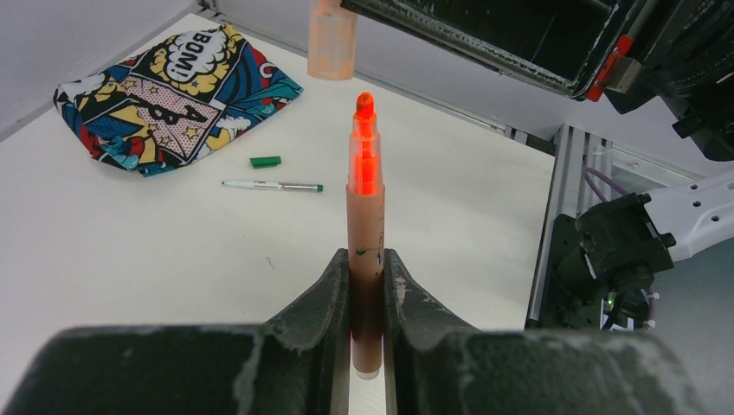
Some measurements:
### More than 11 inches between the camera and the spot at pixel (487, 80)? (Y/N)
Y

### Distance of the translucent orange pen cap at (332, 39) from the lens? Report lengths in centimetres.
9.2 centimetres

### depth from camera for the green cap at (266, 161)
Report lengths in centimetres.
51.3 centimetres

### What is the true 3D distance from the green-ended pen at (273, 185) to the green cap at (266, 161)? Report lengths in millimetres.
41 millimetres

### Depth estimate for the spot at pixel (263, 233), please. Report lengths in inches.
18.2 inches

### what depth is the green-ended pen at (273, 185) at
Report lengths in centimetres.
49.5 centimetres

